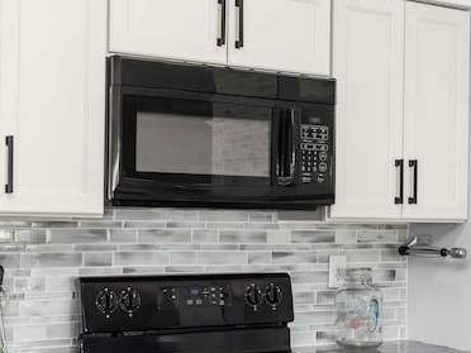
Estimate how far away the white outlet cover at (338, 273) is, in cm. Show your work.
Edge pixels: (337, 255), (337, 288)
True size ≈ 12.1 cm
Size in the image = 288 - 255 = 33 px
Focal length ≈ 790 px
Distance = focal length · true size / size in the image = 790 · 12.1 / 33 = 289.7 cm
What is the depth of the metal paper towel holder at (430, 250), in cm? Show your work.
Edge pixels: (397, 247), (467, 251)
True size ≈ 25.7 cm
Size in the image = √((467 - 397)² + (251 - 247)²) = 70 px
Distance = focal length · true size / size in the image = 790 · 25.7 / 70 = 290.0 cm
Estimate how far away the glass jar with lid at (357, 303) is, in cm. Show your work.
Edge pixels: (359, 267), (358, 349)
True size ≈ 28.6 cm
Size in the image = √((359 - 358)² + (349 - 267)²) = 82 px
Distance = focal length · true size / size in the image = 790 · 28.6 / 82 = 275.5 cm
